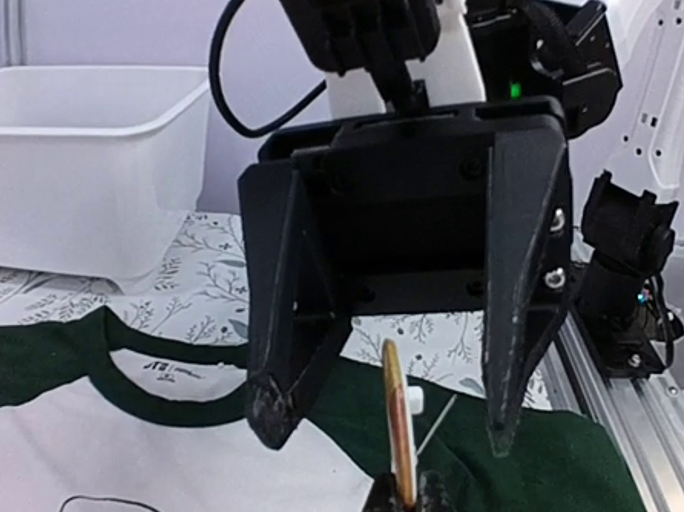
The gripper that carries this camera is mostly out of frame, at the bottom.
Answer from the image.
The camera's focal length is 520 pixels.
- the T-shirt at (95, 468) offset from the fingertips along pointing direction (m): 0.118
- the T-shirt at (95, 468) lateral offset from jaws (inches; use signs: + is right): -7.9
